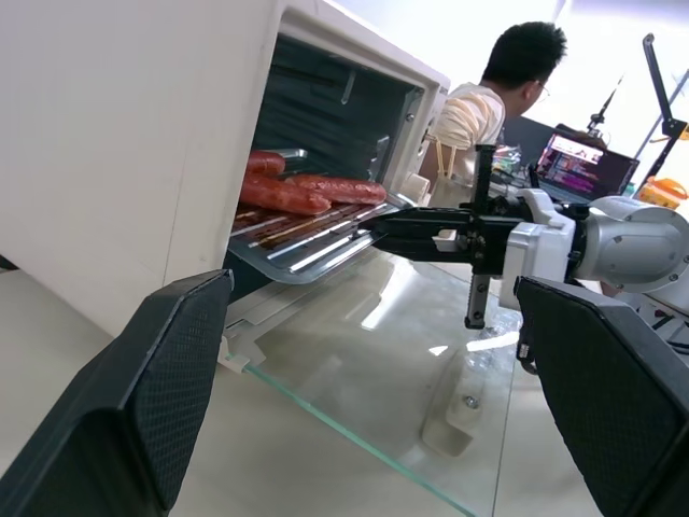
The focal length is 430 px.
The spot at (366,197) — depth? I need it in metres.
0.334 m
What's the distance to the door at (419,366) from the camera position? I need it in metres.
0.307 m
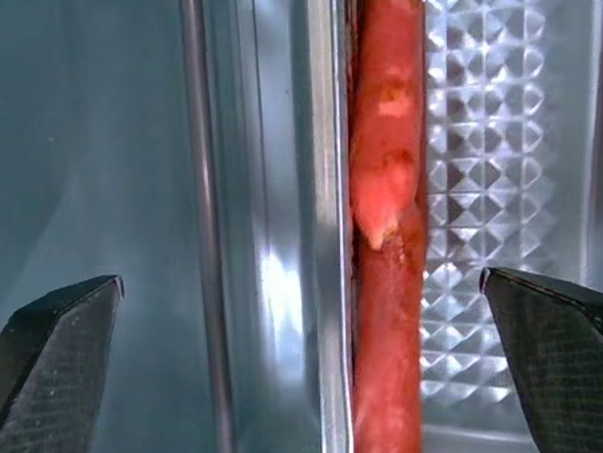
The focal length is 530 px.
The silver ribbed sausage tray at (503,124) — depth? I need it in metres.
0.242 m
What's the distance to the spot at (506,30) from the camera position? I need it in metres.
0.237 m
